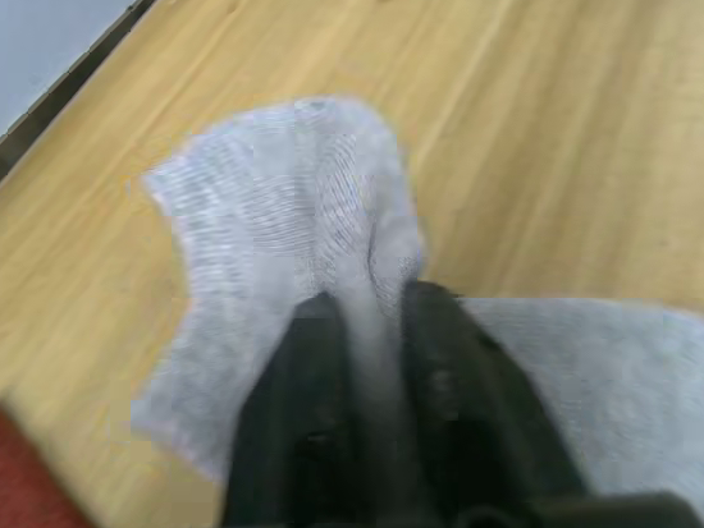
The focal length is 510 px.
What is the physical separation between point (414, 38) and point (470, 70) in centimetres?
2.1

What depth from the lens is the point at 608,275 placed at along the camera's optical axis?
119 millimetres

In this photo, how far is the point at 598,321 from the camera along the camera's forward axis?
3.82 inches

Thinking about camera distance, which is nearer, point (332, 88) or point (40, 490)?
point (40, 490)

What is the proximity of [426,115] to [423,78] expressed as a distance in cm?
1.3

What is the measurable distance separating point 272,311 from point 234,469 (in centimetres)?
4.6

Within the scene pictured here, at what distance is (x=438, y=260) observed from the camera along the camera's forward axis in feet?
0.407

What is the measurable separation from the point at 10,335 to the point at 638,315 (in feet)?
0.473

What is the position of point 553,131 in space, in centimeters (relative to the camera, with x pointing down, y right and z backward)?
(-3.5, 5.3, -13.6)

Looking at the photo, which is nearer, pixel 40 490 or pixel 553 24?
pixel 40 490

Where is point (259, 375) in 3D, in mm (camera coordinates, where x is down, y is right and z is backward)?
(18, -15, -81)

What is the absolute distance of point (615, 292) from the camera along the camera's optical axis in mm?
117

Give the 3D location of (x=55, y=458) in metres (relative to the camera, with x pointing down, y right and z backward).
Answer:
(0.044, -0.067, -0.110)

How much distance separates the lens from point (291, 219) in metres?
0.109

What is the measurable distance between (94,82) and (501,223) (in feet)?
0.452

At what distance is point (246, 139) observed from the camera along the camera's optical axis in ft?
0.380

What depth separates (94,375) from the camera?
0.388 feet

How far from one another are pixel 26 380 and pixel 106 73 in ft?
0.341

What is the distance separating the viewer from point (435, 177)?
13.3cm

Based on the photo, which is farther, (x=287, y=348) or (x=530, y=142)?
(x=530, y=142)

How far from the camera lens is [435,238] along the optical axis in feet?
0.414
